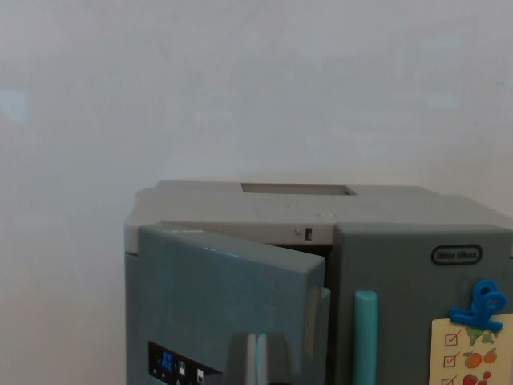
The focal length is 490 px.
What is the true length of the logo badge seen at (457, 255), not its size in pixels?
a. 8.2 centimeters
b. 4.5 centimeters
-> b
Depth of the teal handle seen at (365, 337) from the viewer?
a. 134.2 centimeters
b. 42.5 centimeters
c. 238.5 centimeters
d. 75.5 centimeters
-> b
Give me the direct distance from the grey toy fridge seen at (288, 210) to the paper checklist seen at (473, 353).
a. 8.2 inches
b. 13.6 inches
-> a
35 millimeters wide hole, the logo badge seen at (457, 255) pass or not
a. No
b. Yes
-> b
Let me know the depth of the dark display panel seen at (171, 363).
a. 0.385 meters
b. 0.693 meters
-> a
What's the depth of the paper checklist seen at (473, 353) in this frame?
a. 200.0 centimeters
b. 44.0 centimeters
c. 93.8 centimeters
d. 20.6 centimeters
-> b
